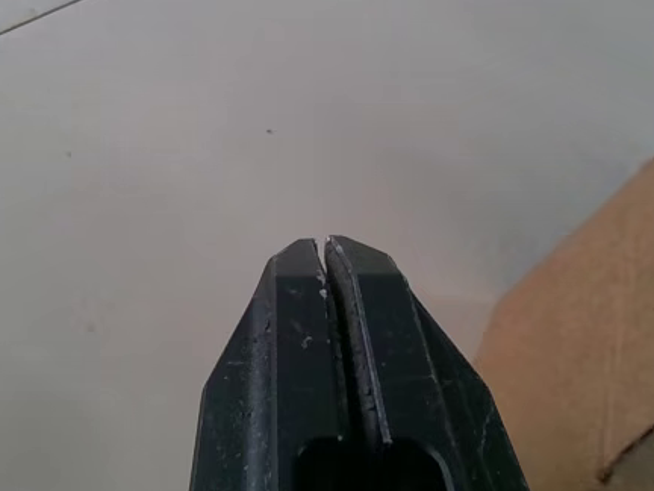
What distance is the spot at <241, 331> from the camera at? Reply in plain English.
The spot at <241, 331> sits 73 mm from the camera.
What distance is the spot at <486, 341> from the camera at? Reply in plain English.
The spot at <486, 341> sits 176 mm from the camera.
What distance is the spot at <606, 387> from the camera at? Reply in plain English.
The spot at <606, 387> sits 100 mm from the camera.
